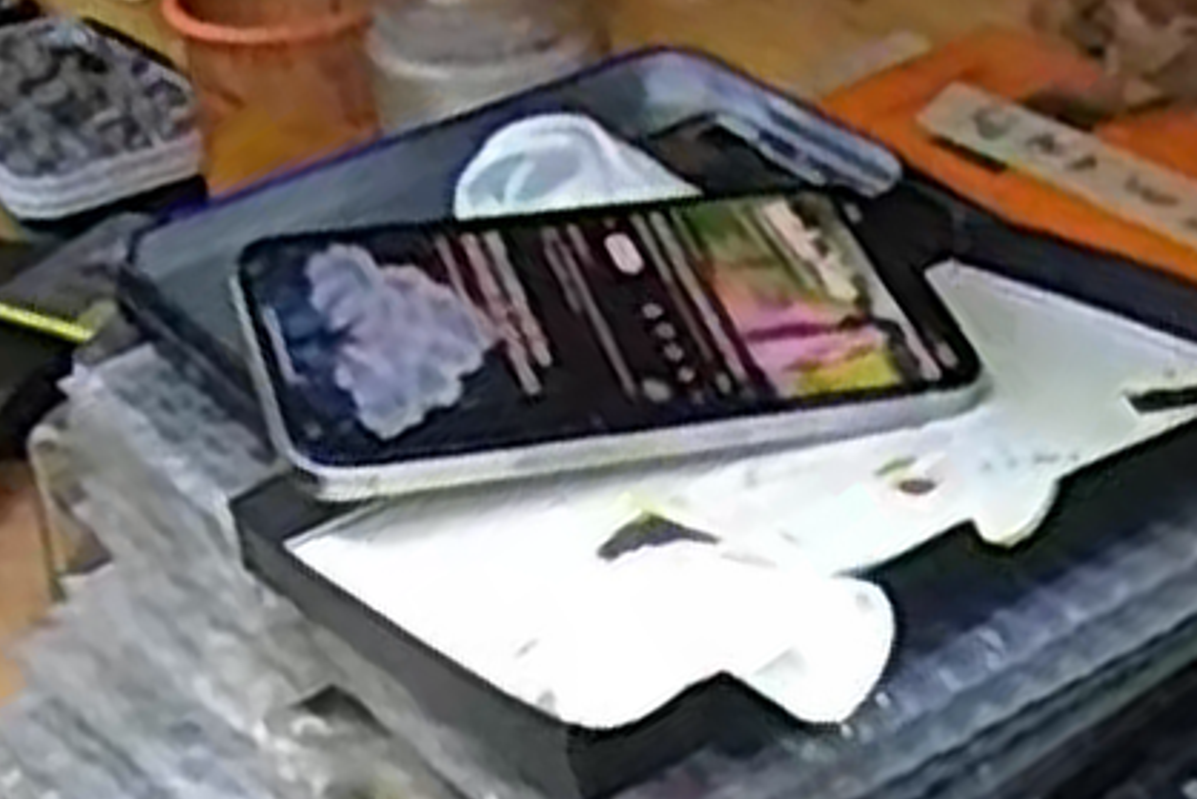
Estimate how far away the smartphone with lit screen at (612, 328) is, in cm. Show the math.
Edge pixels: (254, 385), (956, 318)
Actual size ~ 14.7 cm
Size in the image = sqrt((956 - 254)**2 + (385 - 318)**2) = 705 px
Focal length ~ 2300 px
Distance = focal length * actual size / size in the image = 2300 * 14.7 / 705 = 48.0 cm
